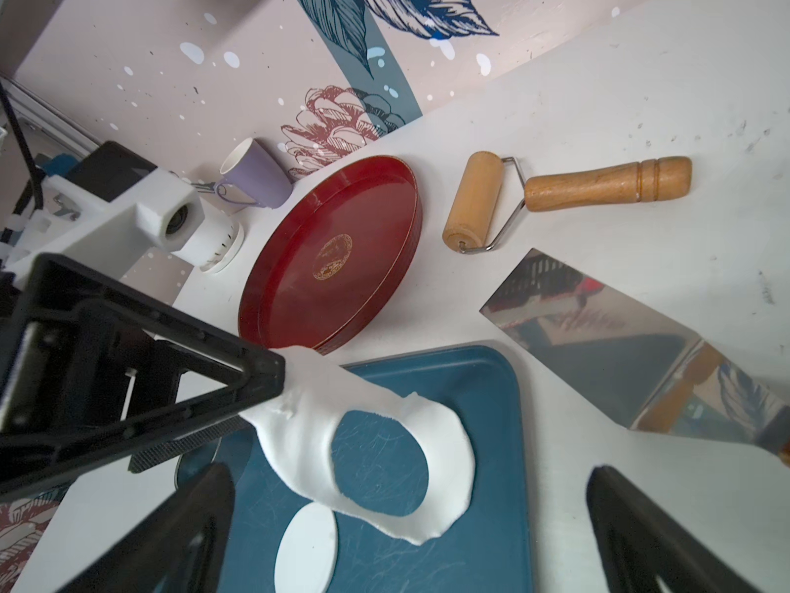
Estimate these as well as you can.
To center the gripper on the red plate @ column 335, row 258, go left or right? Left
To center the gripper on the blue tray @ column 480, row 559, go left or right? Right
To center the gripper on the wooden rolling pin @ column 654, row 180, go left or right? Right
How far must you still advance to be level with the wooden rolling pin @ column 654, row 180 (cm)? 18.6 centimetres
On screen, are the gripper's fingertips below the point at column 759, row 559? No
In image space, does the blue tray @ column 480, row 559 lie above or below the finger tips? Below
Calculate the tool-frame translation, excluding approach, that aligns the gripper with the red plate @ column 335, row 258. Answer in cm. Left: 12.4 centimetres, down: 7.4 centimetres
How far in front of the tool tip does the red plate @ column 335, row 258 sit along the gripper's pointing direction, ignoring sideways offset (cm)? 35.8 centimetres
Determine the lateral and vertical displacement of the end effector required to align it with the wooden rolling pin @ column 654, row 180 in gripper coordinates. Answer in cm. Right: 16.3 centimetres, up: 4.9 centimetres
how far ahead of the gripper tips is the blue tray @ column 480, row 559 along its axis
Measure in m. 0.049 metres
